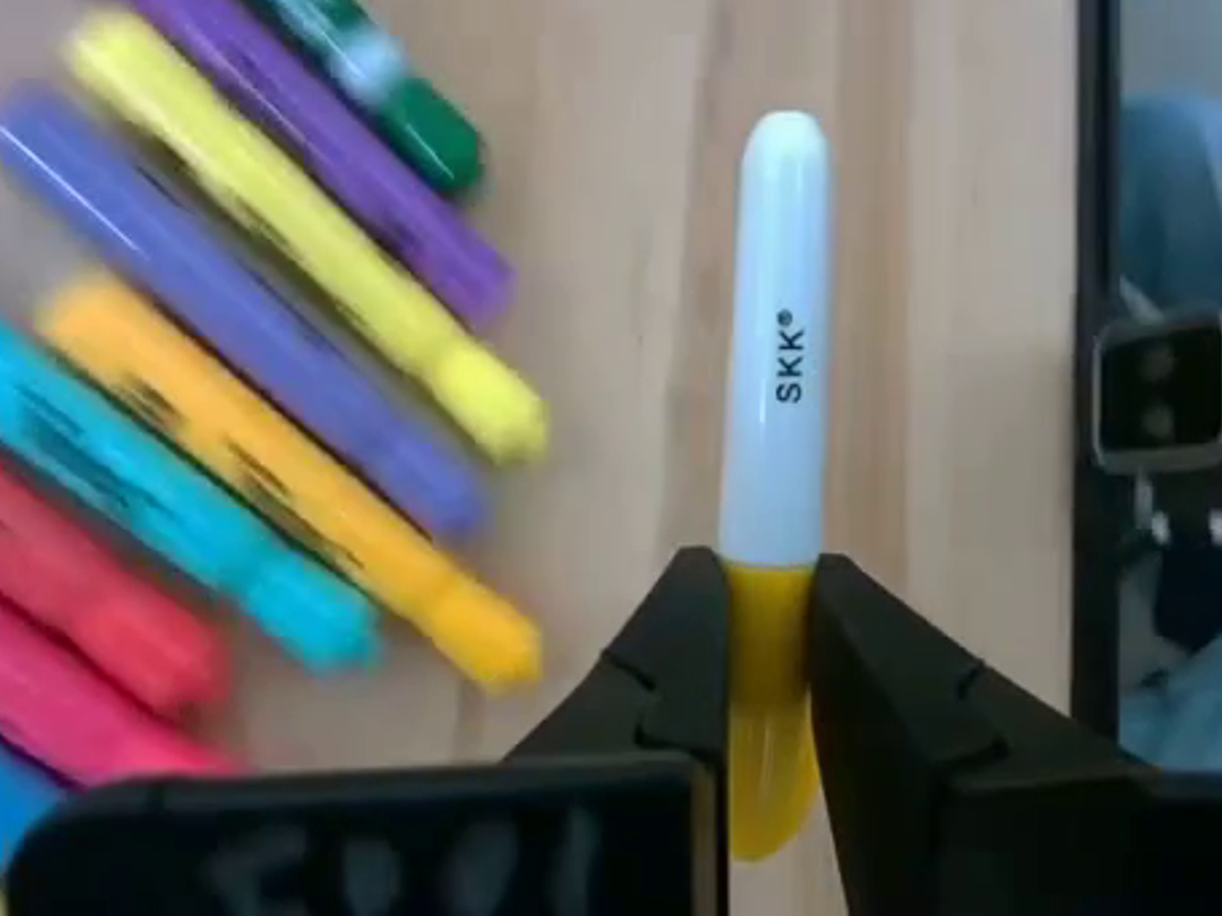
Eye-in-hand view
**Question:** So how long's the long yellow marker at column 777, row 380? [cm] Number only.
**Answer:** 9.0

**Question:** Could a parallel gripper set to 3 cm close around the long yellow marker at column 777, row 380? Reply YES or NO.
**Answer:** YES

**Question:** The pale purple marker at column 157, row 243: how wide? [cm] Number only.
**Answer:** 1.7

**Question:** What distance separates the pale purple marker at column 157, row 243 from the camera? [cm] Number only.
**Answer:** 17.6

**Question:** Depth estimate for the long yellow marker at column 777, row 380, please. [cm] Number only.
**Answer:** 10.3

